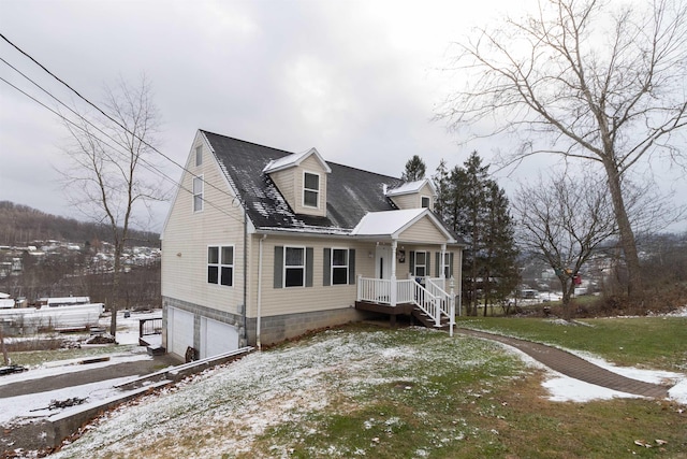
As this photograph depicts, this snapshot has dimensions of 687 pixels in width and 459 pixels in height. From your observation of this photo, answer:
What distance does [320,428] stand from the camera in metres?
4.88

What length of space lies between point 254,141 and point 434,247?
9429mm

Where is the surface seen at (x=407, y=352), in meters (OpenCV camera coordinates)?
(1.63, 3.13, 9.11)

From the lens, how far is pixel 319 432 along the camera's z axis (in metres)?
4.76

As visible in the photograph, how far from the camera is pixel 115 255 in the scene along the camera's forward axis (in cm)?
2239

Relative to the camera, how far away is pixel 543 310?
2203cm

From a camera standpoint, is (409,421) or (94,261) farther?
(94,261)

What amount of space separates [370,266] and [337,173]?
5.33 meters

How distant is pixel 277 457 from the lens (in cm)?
421

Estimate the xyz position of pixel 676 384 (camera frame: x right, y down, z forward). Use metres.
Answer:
(6.15, 2.85, 6.58)

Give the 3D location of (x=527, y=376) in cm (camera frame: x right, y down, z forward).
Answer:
(372, 297, 720)

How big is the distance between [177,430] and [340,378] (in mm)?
2965

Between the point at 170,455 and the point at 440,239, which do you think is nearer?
the point at 170,455

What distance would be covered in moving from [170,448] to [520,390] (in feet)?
18.6

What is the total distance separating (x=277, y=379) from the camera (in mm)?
7512

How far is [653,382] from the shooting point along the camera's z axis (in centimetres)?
691

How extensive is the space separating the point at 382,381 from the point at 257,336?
5.56 meters

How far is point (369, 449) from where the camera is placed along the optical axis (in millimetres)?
4270

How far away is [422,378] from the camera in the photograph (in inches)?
272

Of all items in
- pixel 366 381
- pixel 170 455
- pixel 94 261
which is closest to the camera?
pixel 170 455

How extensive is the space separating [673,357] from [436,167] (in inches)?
889

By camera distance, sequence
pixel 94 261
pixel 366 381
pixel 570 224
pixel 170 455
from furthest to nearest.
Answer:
pixel 94 261 > pixel 570 224 > pixel 366 381 > pixel 170 455
